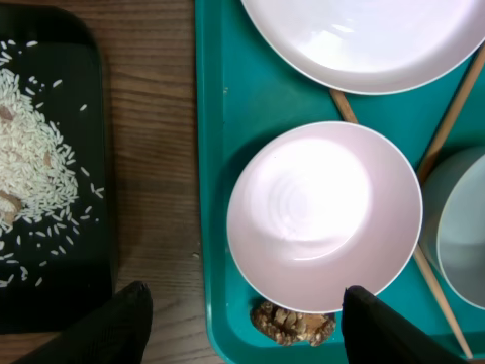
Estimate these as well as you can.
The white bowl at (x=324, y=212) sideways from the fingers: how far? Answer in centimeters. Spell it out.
right: five centimetres
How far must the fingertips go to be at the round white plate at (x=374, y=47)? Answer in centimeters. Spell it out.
twenty centimetres
